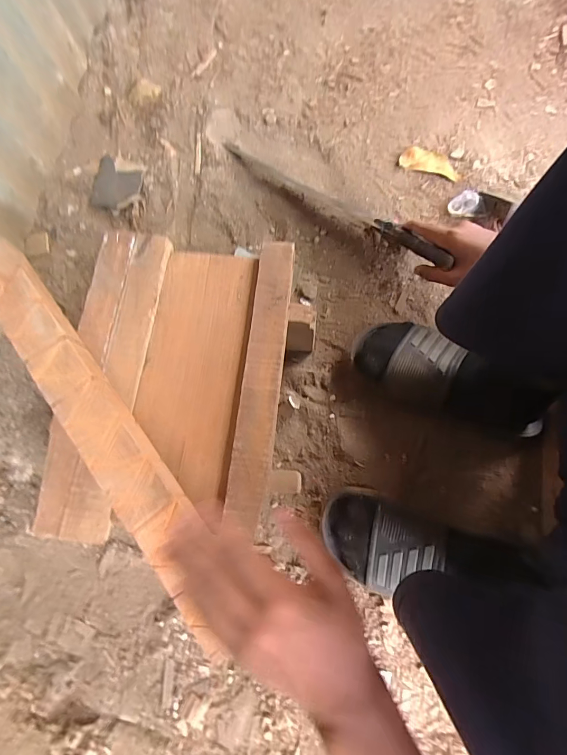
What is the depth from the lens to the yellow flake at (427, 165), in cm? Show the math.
Edges: (397, 160), (458, 175)
Actual size across the view ≈ 10.8 cm
Apparent size = √((458 − 397)² + (175 − 160)²) = 63 px
Focal length ≈ 380 px
Distance from the camera = focal length × actual size ÷ apparent size = 380 × 10.8 ÷ 63 = 65.1 cm
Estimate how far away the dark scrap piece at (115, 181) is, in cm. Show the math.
Edges: (112, 157), (95, 208)
Actual size across the view ≈ 9.1 cm
Apparent size = √((112 − 95)² + (208 − 157)²) = 54 px
Distance from the camera = focal length × actual size ÷ apparent size = 380 × 9.1 ÷ 54 = 64.0 cm
